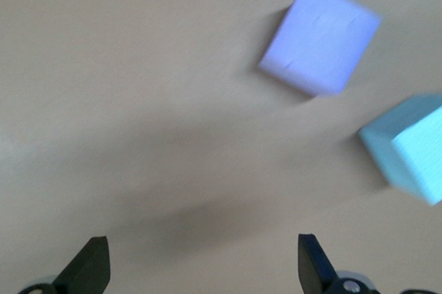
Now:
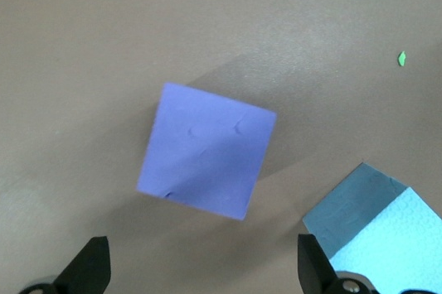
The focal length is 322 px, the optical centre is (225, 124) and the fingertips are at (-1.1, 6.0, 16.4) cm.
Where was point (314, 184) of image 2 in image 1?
[372, 106]
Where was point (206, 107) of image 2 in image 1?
[332, 5]
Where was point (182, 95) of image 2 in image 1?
out of view
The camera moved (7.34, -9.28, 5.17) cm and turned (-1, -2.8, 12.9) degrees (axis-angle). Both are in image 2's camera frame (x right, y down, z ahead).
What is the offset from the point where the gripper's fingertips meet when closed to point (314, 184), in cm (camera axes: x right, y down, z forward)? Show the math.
Same point in image 1: (372, 106)
Lens distortion: small
Corrected for the turn = (372, 106) rotated by (1, 2.8, -12.9) degrees = (383, 65)
Shift in y = 65 - 184 = -119 px
Pixels from centre = 65 - 124 = -59 px
Depth = (focal length · move down - pixels from centre · move ahead) / shift = (322 · (-9.28) - (-59) · 5.17) / (-119) = (-2988.16 - (-305.03)) / (-119) = -2683.13 / (-119) = 22.5 cm
Right of the camera = (x - centre x) · depth / focal length = (314 - 225) · 22.5 / 322 = 6.2 cm
Down from the camera = (y - centre y) · depth / focal length = (184 - 124) · 22.5 / 322 = 4.2 cm
From the fingertips = (right, down, depth) - fingertips = (6.2, 4.2, 22.5) - (-1.1, 6.0, 16.4) = (7.3, -1.8, 6.1) cm
Is that point where the fingertips would close? no
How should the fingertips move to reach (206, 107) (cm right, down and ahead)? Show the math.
Same point in image 1: (332, 5)
Lens distortion: small
Corrected for the turn = (332, 5) rotated by (1, 2.8, -12.9) degrees = (320, -27)
Shift in y = -27 - 107 = -134 px
Pixels from centre = -27 - 124 = -151 px
Depth = (focal length · move down - pixels from centre · move ahead) / shift = (322 · (-9.28) - (-151) · 5.17) / (-134) = (-2988.16 - (-780.67)) / (-134) = -2207.49 / (-134) = 16.5 cm
Right of the camera = (x - centre x) · depth / focal length = (206 - 225) · 16.5 / 322 = -1.0 cm
Down from the camera = (y - centre y) · depth / focal length = (107 - 124) · 16.5 / 322 = -0.9 cm
From the fingertips = (right, down, depth) - fingertips = (-1.0, -0.9, 16.5) - (-1.1, 6.0, 16.4) = (0.1, -6.9, 0.1) cm
Is that point where the fingertips would close? no
